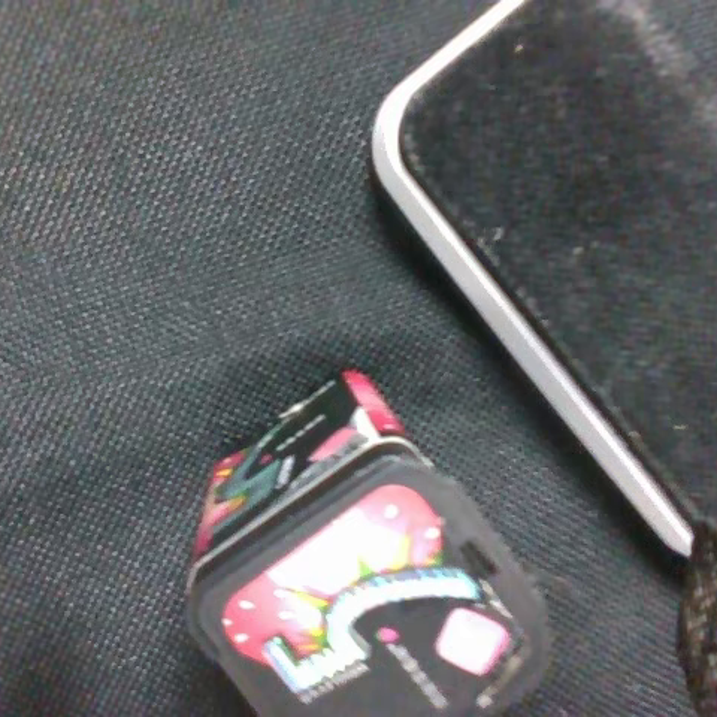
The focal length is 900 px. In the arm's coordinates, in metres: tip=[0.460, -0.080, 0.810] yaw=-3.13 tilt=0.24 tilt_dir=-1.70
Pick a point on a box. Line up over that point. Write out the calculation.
Box: at (362, 590)
Going straight down, the gripper lands at: (337, 578)
Offset right in the picture: about 0.003 m
Offset up in the picture: about -0.001 m
Picture right, in the arm's axes = (cos(yaw), sin(yaw)) = (cos(-3.13), sin(-3.13)) = (-1.000, -0.012)
Picture up, in the arm's axes = (-sin(yaw), cos(yaw)) = (0.012, -1.000)
Move = offset right * picture right + offset up * picture up = 0.003 * (-1.000, -0.012) + (-0.001) * (0.012, -1.000) = (-0.003, 0.001) m
New position = tip + move = (0.460, -0.080) + (-0.003, 0.001) = (0.457, -0.079) m
Distance to move = sqrt((-0.003)^2 + 0.001^2) = 0.003 m
Lined up already (within 0.02 m)? 0.003 < 0.02, so yes
